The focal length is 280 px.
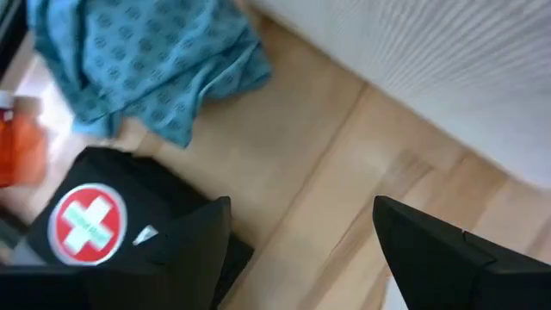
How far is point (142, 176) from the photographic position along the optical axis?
9.83 inches

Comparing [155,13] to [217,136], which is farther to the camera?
[217,136]

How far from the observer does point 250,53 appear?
0.752 ft

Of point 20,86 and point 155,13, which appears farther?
point 20,86

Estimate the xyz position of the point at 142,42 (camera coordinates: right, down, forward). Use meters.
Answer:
(-0.099, -0.084, 0.202)

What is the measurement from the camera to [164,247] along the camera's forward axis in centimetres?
6.5

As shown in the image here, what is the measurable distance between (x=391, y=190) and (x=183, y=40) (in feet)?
0.698

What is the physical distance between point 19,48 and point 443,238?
447 millimetres

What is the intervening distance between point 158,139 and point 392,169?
0.764 ft

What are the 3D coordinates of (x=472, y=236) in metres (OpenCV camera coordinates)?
(0.050, 0.020, 0.071)

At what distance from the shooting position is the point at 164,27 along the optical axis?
20.5 cm

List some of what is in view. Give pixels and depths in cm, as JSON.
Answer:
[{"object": "black first-aid pouch", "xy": [95, 232], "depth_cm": 23.1}]

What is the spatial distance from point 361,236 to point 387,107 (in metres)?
0.120

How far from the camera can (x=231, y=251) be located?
246 mm

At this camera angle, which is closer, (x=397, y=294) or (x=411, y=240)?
(x=411, y=240)

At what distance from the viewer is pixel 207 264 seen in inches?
3.16

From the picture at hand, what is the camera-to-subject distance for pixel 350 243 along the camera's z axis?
256mm

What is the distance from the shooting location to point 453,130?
22.1 cm
